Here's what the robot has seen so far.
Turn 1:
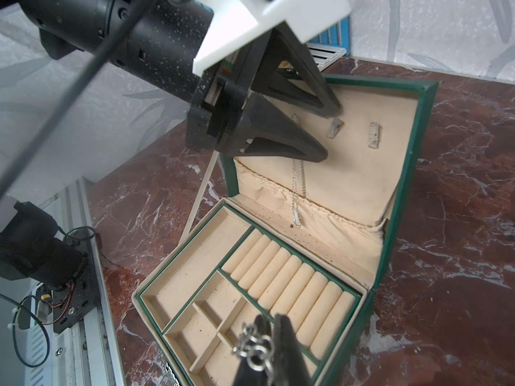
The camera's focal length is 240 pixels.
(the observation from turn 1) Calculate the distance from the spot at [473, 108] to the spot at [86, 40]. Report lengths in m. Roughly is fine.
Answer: Approximately 0.52m
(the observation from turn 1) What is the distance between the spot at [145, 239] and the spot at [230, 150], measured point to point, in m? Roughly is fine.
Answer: Approximately 0.35m
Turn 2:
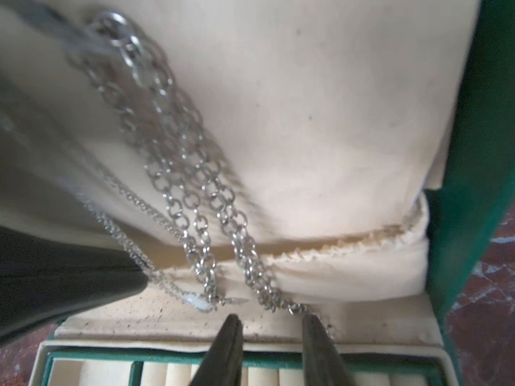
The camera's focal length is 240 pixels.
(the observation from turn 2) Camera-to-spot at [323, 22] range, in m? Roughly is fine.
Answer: Approximately 0.05m
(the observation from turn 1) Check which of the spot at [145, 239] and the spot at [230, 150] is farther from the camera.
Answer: The spot at [145, 239]
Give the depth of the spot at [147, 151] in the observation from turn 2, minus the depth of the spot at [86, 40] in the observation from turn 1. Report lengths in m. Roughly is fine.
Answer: -0.08m
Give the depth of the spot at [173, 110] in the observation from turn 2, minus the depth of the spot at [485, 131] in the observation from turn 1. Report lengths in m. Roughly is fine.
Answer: -0.28m
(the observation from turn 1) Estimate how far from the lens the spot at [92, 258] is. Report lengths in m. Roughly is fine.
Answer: Approximately 0.47m
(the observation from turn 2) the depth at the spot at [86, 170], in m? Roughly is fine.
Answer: Approximately 0.09m
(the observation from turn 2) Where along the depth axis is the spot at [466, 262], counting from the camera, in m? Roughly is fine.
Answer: Approximately 0.07m
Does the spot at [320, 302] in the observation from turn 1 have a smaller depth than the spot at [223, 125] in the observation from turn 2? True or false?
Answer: False
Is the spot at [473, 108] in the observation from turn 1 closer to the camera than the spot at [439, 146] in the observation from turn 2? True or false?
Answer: False
